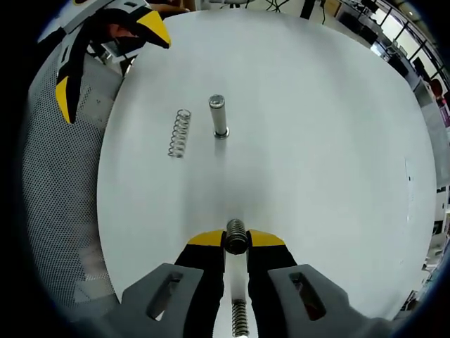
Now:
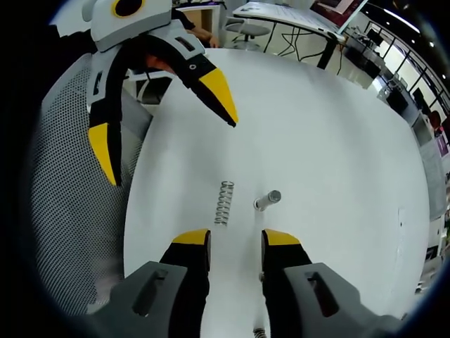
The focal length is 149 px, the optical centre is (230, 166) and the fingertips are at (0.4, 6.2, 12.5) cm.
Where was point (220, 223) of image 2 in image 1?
[176, 155]
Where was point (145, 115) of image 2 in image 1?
[118, 80]
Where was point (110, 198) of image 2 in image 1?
[86, 158]
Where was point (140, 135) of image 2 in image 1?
[112, 97]
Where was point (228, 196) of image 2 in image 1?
[185, 126]
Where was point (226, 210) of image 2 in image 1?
[181, 140]
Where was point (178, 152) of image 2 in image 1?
[145, 102]
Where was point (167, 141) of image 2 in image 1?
[135, 95]
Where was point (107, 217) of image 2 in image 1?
[83, 176]
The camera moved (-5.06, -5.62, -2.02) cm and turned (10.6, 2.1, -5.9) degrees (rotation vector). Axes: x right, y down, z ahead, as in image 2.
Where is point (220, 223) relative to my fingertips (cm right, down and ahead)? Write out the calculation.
Match in image 1: (176, 155)
Lens distortion: small
With the camera's turn undone = (176, 155) rotated by (-10.6, -2.1, 5.9) degrees = (170, 177)
Shift in x = 170 − 220 = -50 px
Pixels from centre = 170 − 230 = -60 px
Depth = (focal length × move right − pixels from centre × move ahead) ÷ shift = (149 × (-5.06) − (-60) × (-2.02)) ÷ (-50) = (-753.94 − 121.2) ÷ (-50) = -875.14 ÷ (-50) = 17.5 cm
Right of the camera ≈ -1.3 cm
Down from the camera ≈ 7.0 cm
From the fingertips = (right, down, depth) − fingertips = (-1.3, 7.0, 17.5) − (0.4, 6.2, 12.5) = (-1.7, 0.8, 5.0) cm
Would the fingertips close on that exact spot? no
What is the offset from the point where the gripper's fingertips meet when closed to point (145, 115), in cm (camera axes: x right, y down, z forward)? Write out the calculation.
Match in image 1: (118, 80)
Lens distortion: too large to triangulate
Estimated depth ≈ 21.3 cm
Right of the camera ≈ -14.4 cm
Down from the camera ≈ -8.6 cm
From the fingertips = (right, down, depth) − fingertips = (-14.4, -8.6, 21.3) − (0.4, 6.2, 12.5) = (-14.8, -14.8, 8.8) cm
Would the fingertips close on that exact spot? no
